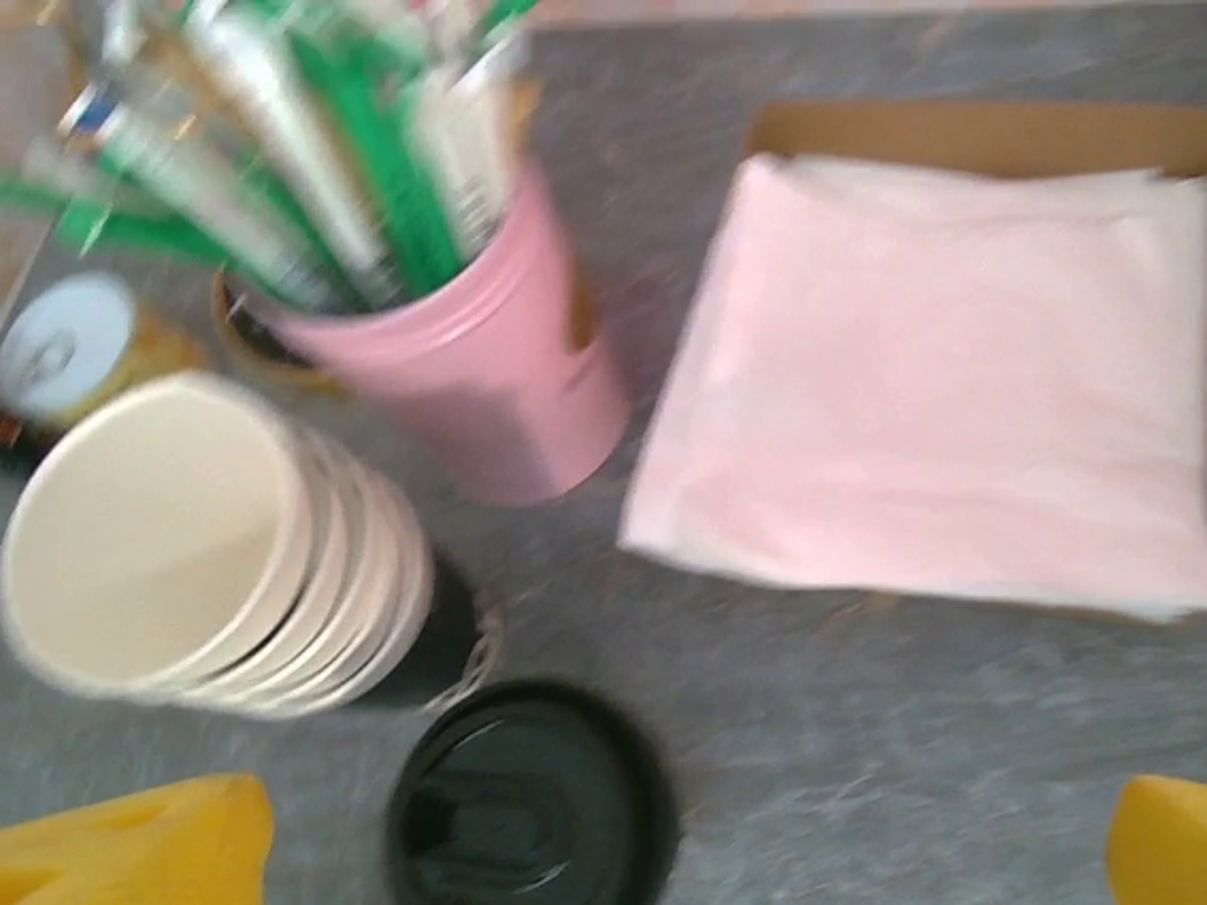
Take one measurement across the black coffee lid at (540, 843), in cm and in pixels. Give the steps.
Physical size ≈ 8.2 cm
Opposite edges: (394, 795), (661, 884)
Size in pixels = √((661 - 394)² + (884 - 795)²) = 281 px
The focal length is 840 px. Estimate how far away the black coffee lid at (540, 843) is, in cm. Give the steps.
Depth = focal length · physical size / size in pixels = 840 · 8.2 / 281 = 24.5 cm
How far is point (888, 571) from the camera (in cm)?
29.2
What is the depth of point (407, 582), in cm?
28.0
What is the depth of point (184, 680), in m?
0.216
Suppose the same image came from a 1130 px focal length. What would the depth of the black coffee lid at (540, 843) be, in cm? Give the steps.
Depth = focal length · physical size / size in pixels = 1130 · 8.2 / 281 = 33.0 cm
